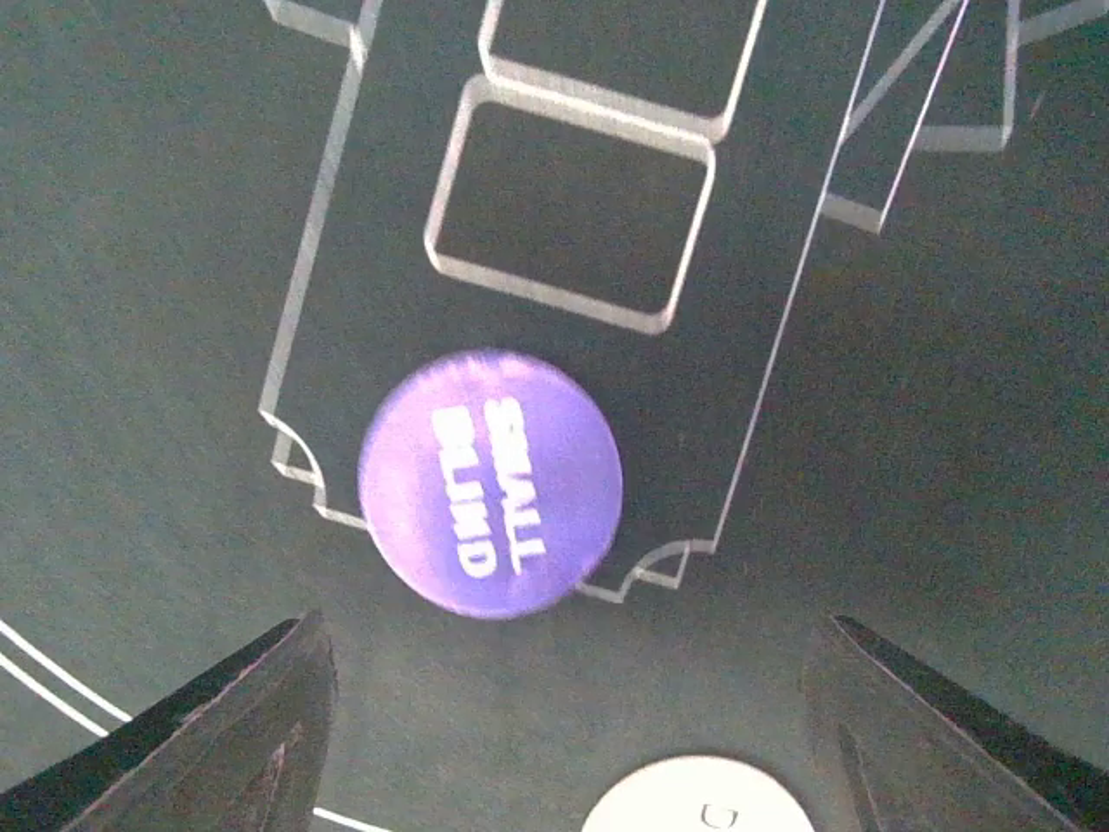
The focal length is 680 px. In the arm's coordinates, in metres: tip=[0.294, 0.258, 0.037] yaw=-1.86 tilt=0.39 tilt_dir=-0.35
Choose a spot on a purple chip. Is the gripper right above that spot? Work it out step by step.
Purple chip: pixel (491, 481)
Where the gripper would land: (562, 594)
Gap right in the image: about -0.013 m
Gap up in the image: about 0.021 m
Image right, in the arm's axes = (cos(yaw), sin(yaw)) = (cos(-1.86), sin(-1.86)) = (-0.285, -0.958)
Image up, in the arm's axes = (-sin(yaw), cos(yaw)) = (0.958, -0.285)
Move = gap right * image right + gap up * image up = -0.013 * (-0.285, -0.958) + 0.021 * (0.958, -0.285) = (0.024, 0.006) m
New position = tip + move = (0.294, 0.258) + (0.024, 0.006) = (0.318, 0.264) m
Length of the move = sqrt(0.024^2 + 0.006^2) = 0.025 m
Lined up (within 0.02 m)? 0.025 >= 0.02, so no
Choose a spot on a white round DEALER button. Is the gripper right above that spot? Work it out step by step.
White round DEALER button: pixel (683, 793)
Where the gripper would land: (562, 594)
Gap right in the image: about 0.023 m
Gap up in the image: about -0.040 m
Image right, in the arm's axes = (cos(yaw), sin(yaw)) = (cos(-1.86), sin(-1.86)) = (-0.285, -0.958)
Image up, in the arm's axes = (-sin(yaw), cos(yaw)) = (0.958, -0.285)
Move = gap right * image right + gap up * image up = 0.023 * (-0.285, -0.958) + (-0.040) * (0.958, -0.285) = (-0.045, -0.011) m
New position = tip + move = (0.294, 0.258) + (-0.045, -0.011) = (0.249, 0.247) m
Length of the move = sqrt((-0.045)^2 + (-0.011)^2) = 0.046 m
Lined up (within 0.02 m)? 0.046 >= 0.02, so no
